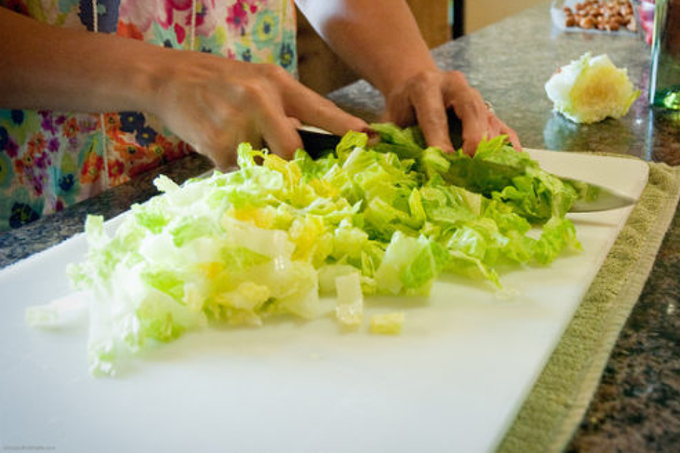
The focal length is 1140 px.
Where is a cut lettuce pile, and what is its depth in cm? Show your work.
Location: (313, 236)
Edges: (32, 311), (570, 187)
Span in pixels = √((570 - 32)² + (311 - 187)²) = 552 px
Real span ≈ 33.4 cm
Depth = focal length × real span / span in pixels = 1140 × 33.4 / 552 = 69.0 cm
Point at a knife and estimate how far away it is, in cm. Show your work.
Location: (585, 189)
Edges: (301, 137), (635, 203)
Span in pixels = √((635 - 301)² + (203 - 137)²) = 340 px
Real span ≈ 22.8 cm
Depth = focal length × real span / span in pixels = 1140 × 22.8 / 340 = 76.4 cm
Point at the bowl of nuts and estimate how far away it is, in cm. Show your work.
Location: (600, 15)
Edges: (563, 15), (632, 15)
Span in pixels = 632 - 563 = 69 px
Real span ≈ 8.5 cm
Depth = focal length × real span / span in pixels = 1140 × 8.5 / 69 = 140.4 cm
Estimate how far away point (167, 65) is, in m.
0.796
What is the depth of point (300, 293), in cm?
65.7
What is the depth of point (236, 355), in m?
0.631
